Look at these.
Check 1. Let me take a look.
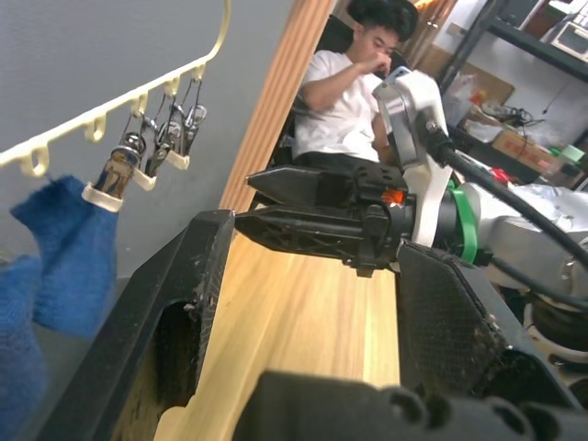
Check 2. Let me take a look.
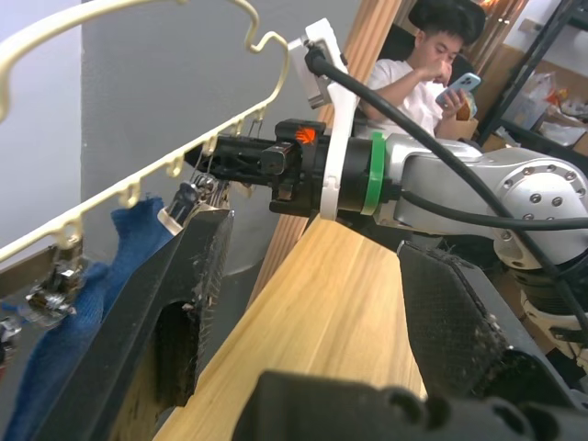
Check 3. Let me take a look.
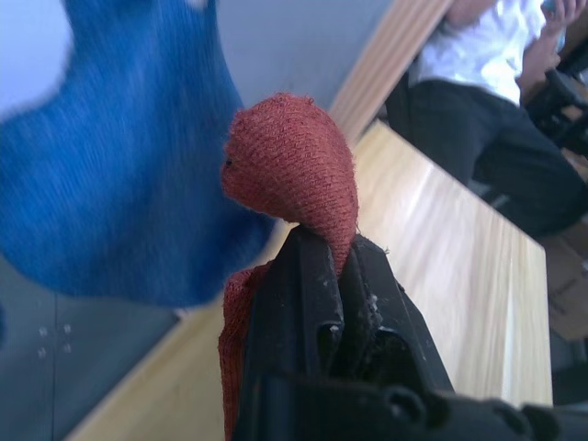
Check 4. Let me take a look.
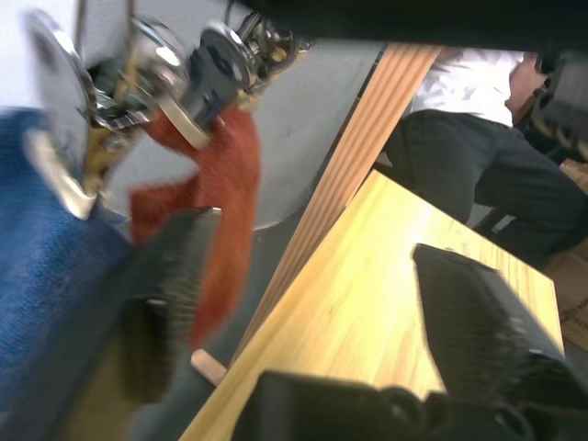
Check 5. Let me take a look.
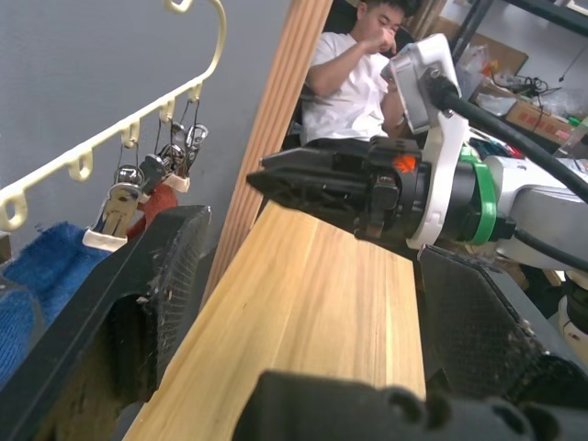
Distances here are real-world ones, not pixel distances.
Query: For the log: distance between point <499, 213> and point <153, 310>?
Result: 7.7 inches.
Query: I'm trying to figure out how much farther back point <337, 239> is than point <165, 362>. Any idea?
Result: 19.9 inches.
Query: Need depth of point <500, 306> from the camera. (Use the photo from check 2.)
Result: 2.7 inches.
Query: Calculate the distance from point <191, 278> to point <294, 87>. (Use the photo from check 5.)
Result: 15.5 inches.
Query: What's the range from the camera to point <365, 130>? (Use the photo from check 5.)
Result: 47.6 inches.
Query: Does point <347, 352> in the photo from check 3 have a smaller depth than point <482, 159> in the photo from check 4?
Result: Yes.
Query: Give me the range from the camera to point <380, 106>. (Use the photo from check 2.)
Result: 6.8 inches.
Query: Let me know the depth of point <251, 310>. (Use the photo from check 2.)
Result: 18.5 inches.
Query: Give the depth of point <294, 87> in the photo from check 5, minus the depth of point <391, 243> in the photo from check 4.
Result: 2.3 inches.
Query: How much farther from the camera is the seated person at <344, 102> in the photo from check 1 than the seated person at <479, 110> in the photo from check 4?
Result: 8.0 inches.
